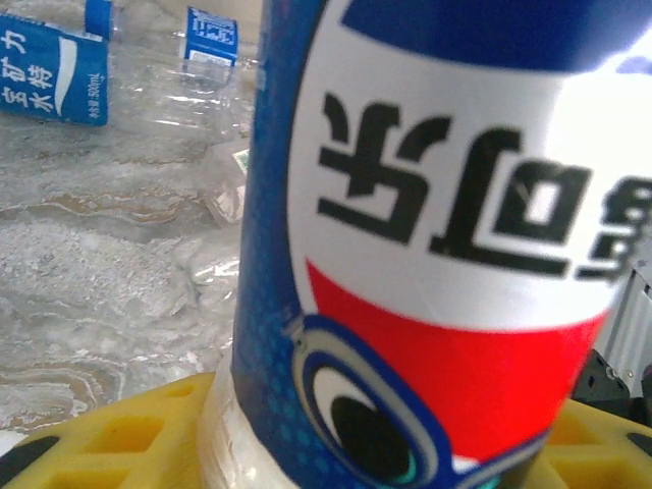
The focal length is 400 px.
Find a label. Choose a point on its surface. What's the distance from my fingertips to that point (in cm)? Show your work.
Where the fingertips would meet: pixel (336, 395), depth ≈ 9.3 cm
Label: pixel (53, 75), depth ≈ 25.3 cm
Ahead = object depth - fingertip depth = 25.3 - 9.3 = 16.0 cm
Right of the fingertips ≈ -17.9 cm
Down from the fingertips ≈ -14.4 cm
Distance = √(ahead² + right² + down²) = √(16.0² + (-17.9)² + (-14.4)²) = 28.0 cm
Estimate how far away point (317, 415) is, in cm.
5.4
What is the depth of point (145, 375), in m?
0.255
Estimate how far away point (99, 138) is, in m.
0.307
